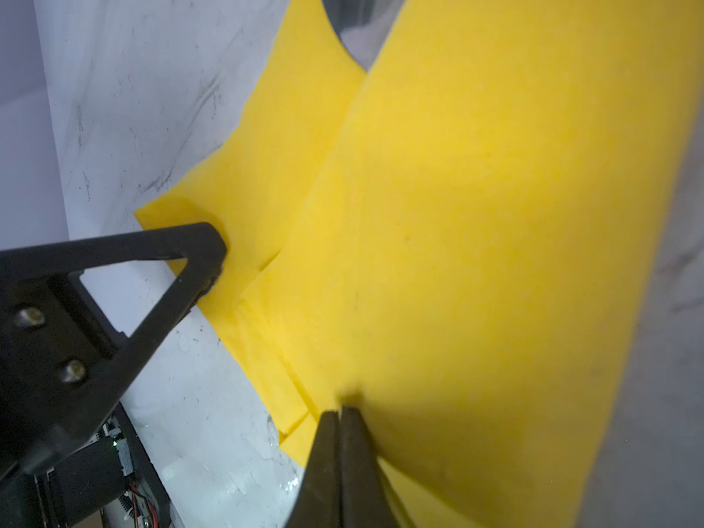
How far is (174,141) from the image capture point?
0.154 m

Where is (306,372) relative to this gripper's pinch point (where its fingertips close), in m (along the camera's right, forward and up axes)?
(-0.011, 0.009, 0.012)

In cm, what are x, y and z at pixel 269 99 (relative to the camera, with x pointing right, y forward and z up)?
(-2.7, 9.5, 5.1)

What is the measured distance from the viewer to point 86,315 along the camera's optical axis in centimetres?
11.4

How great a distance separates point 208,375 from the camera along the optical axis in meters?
0.173

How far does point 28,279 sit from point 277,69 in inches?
4.01

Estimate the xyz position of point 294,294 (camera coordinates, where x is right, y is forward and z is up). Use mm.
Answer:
(-20, 101, -10)

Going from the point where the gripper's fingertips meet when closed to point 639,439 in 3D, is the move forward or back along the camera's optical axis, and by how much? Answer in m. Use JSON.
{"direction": "back", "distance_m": 0.038}

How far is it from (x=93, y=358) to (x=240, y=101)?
0.106 meters

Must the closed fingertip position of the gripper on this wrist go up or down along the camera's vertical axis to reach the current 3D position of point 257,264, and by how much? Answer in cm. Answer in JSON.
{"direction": "up", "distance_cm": 4.8}

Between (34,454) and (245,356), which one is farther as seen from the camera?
(245,356)

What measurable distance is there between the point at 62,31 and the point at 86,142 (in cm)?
10.7

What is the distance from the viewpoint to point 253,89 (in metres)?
0.102

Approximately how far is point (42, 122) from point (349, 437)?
1.990 feet

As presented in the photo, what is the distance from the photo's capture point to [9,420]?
8.6 centimetres

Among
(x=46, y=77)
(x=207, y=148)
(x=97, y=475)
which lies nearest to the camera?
(x=207, y=148)

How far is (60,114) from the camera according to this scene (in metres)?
0.343

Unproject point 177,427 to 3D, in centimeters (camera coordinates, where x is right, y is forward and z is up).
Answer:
(-13.3, 22.3, -11.7)

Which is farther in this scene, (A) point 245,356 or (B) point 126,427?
(B) point 126,427

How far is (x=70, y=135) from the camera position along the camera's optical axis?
319 millimetres

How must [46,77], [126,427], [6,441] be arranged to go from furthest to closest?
[46,77] → [126,427] → [6,441]

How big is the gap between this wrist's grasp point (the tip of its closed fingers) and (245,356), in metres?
0.057

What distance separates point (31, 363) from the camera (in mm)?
89

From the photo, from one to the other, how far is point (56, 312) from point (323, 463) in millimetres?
107

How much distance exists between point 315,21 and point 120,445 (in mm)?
412

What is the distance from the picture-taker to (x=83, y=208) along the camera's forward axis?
332 millimetres

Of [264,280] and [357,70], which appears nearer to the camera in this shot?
[357,70]
